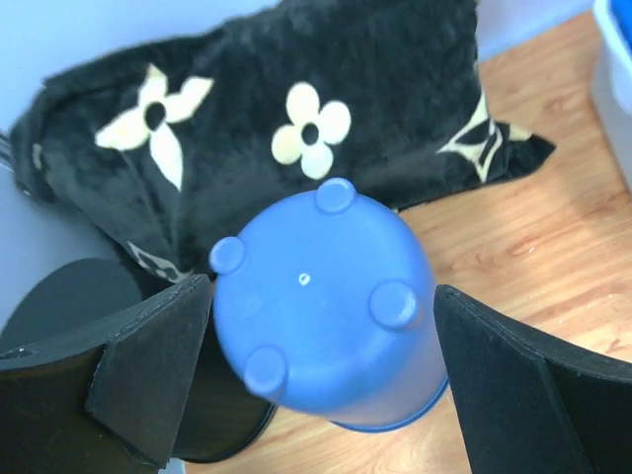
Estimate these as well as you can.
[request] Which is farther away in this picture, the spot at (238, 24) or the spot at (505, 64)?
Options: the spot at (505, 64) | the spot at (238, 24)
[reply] the spot at (505, 64)
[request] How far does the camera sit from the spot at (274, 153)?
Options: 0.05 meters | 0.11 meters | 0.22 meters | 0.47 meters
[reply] 0.47 meters
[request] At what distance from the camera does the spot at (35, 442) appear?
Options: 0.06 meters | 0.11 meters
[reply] 0.06 meters
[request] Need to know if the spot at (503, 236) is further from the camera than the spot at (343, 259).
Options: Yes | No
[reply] Yes
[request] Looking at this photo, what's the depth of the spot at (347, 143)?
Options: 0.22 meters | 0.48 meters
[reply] 0.48 meters
